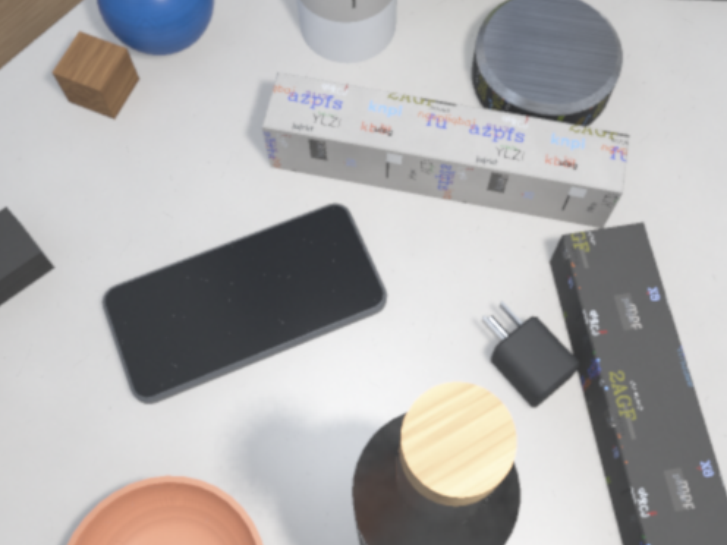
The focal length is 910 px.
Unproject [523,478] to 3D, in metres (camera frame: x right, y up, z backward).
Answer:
(0.081, -0.104, -0.458)

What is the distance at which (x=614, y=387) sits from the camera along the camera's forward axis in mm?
434

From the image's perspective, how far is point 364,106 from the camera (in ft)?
1.594

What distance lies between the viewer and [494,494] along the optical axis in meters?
0.285

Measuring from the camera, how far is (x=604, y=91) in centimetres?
50.4

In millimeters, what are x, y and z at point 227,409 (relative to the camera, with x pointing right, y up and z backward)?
(-70, -71, -473)

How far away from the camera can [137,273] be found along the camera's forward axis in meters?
0.502

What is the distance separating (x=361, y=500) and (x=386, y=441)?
0.076 feet

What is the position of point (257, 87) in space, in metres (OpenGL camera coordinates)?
(-0.064, 0.111, -0.545)

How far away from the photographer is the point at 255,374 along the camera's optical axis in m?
0.480

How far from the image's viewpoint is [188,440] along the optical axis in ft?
1.534

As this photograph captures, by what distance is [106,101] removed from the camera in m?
0.520

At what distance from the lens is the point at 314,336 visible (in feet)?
1.576
